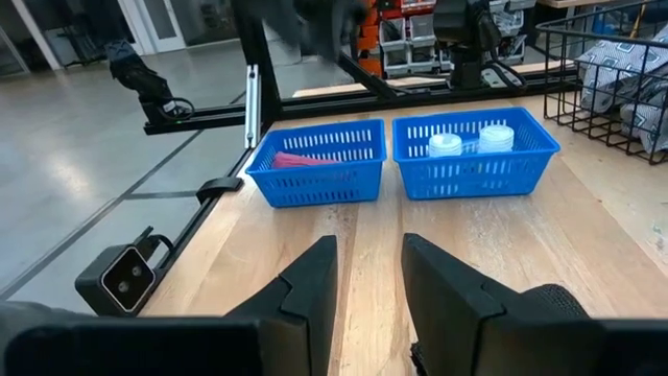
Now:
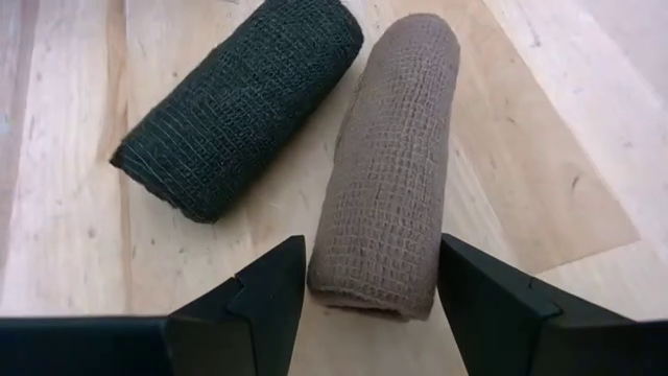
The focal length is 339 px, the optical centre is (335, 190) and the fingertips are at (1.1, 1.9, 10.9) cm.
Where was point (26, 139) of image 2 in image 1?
[347, 328]
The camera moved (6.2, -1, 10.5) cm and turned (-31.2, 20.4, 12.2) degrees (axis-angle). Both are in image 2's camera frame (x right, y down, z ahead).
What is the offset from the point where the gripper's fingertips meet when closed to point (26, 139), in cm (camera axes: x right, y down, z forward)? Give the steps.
Same point in image 1: (347, 328)
Lens distortion: small
With the camera's turn undone = (347, 328) rotated by (31.2, -20.4, -12.2) degrees = (233, 145)
Shift in x = 233 - 26 = 207 px
Pixels from centre = 233 - 335 = -102 px
Depth = (focal length * move right - pixels from centre * move ahead) / shift = (339 * 6.2 - (-102) * 10.5) / 207 = (2101.8 - (-1071)) / 207 = 3172.8 / 207 = 15.3 cm
Right of the camera ≈ -14.1 cm
Down from the camera ≈ -2.3 cm
From the fingertips = (right, down, depth) - fingertips = (-14.1, -2.3, 15.3) - (1.1, 1.9, 10.9) = (-15.2, -4.2, 4.4) cm
Between the fingers? no
